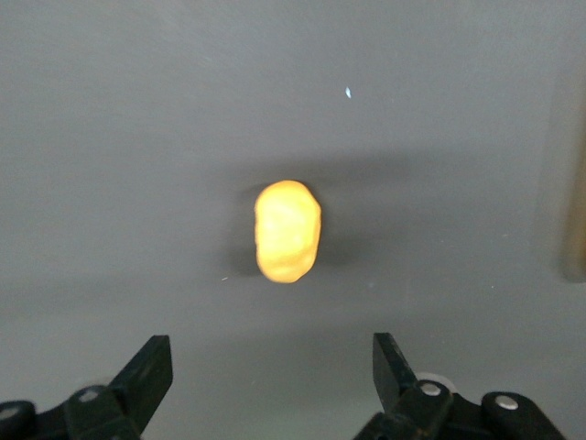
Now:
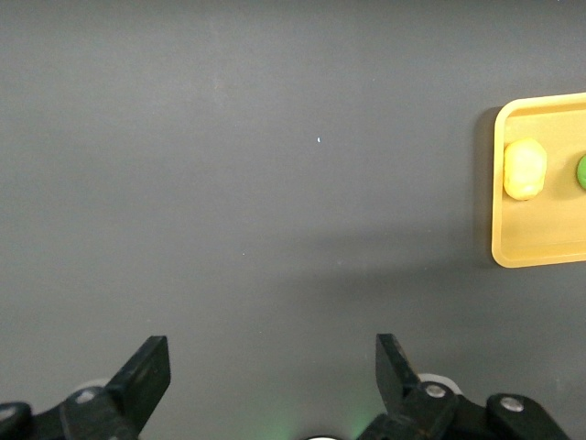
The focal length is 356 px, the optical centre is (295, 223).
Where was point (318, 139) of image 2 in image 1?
[347, 92]
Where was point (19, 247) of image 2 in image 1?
out of view
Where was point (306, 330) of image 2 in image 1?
[321, 375]
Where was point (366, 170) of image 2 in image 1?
[423, 143]
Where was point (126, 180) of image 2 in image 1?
[11, 166]
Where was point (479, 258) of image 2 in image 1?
[568, 268]
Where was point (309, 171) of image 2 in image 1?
[332, 146]
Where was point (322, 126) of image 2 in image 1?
[356, 68]
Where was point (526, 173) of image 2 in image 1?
out of view
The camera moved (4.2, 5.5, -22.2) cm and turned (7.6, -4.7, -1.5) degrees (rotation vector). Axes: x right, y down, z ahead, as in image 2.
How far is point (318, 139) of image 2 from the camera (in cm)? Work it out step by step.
In image 1: (347, 92)
Lens distortion: small
With the camera's turn undone = (347, 92) rotated by (-7.6, 4.7, 1.5) degrees = (377, 144)
Parallax in x = 377 - 318 = 59 px
Pixels from centre = 377 - 295 = 82 px
Depth = (focal length · move right - pixels from centre · move ahead) / parallax = (356 · 4.2 - 82 · (-22.2)) / 59 = (1495.2 - (-1820.4)) / 59 = 3315.6 / 59 = 56.2 cm
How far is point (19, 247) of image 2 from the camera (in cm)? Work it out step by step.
In image 1: out of view, so can't triangulate
Estimated depth ≈ 58.0 cm
